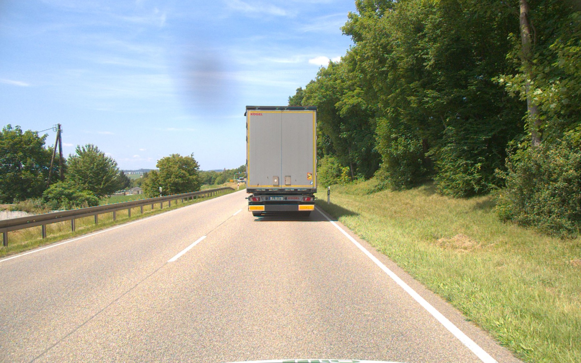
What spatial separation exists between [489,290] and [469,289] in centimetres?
32

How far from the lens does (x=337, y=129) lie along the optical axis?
5367 centimetres

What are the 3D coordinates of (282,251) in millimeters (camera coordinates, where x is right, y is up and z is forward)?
(-271, -1469, 10286)

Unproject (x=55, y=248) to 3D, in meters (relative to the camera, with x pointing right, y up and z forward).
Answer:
(-6.07, -1.69, 12.36)

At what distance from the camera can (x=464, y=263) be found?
8.59 metres

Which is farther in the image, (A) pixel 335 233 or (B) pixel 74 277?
(A) pixel 335 233

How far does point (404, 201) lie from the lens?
28776mm

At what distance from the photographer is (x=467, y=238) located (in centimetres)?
1374

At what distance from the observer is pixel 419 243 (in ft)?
38.0

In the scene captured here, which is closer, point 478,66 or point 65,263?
point 65,263

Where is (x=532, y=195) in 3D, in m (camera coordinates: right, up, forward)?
(6.40, -0.44, 13.17)

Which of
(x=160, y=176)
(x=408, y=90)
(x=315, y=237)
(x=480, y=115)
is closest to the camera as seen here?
(x=315, y=237)

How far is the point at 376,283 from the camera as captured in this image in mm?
7308

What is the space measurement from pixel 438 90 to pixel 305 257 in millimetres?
21003

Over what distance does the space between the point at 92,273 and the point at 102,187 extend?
54695mm

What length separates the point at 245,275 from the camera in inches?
304

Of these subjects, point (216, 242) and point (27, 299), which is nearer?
point (27, 299)

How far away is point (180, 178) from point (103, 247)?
3222 centimetres

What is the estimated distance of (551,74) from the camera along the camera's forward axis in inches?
530

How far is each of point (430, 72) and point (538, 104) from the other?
1169 centimetres

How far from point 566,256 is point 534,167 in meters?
3.84

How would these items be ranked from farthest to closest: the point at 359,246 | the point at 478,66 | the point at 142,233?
the point at 478,66
the point at 142,233
the point at 359,246

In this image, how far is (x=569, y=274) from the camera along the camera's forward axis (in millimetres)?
7781
